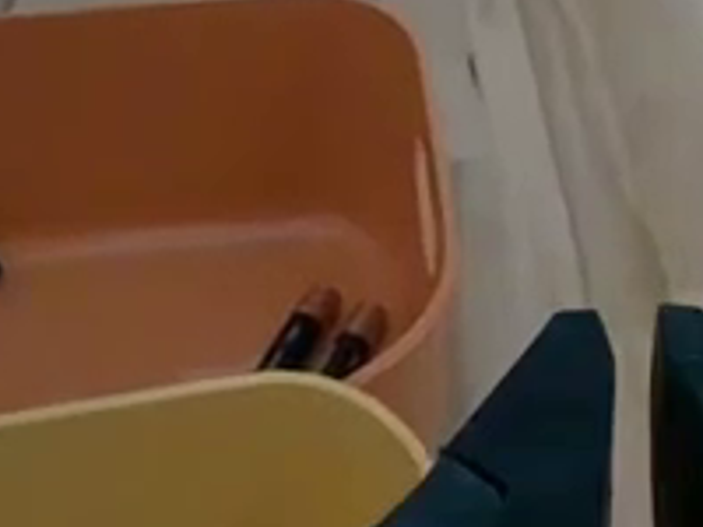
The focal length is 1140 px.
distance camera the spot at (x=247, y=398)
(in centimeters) Its depth is about 22.4 centimeters.
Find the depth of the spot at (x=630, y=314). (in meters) 0.331 meters or so.
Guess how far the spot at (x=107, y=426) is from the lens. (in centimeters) The spot at (x=107, y=426) sits about 22.3 centimeters away.
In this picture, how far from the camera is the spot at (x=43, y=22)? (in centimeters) Somewhere near 32.5 centimeters.
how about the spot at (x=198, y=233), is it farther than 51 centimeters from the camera no
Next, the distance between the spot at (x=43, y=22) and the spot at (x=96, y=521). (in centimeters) Approximately 15.3 centimeters.
